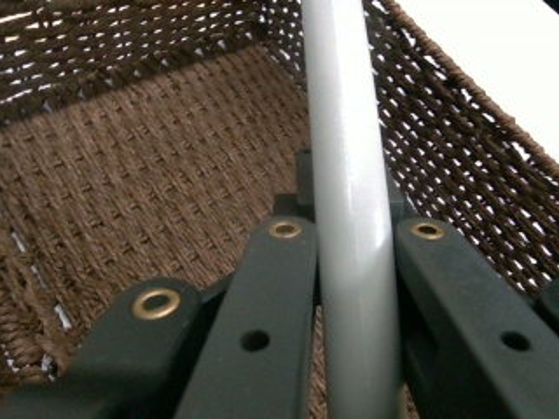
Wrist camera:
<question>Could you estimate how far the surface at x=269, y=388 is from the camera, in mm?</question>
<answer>47 millimetres</answer>
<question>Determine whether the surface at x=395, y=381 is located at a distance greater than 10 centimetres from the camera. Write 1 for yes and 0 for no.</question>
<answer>0</answer>
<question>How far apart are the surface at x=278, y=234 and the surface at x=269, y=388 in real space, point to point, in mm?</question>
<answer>40 millimetres</answer>
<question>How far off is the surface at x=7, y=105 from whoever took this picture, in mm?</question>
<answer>267 millimetres</answer>
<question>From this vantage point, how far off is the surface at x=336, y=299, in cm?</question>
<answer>7.9 centimetres</answer>
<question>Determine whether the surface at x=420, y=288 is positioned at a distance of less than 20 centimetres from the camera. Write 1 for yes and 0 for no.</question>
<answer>1</answer>
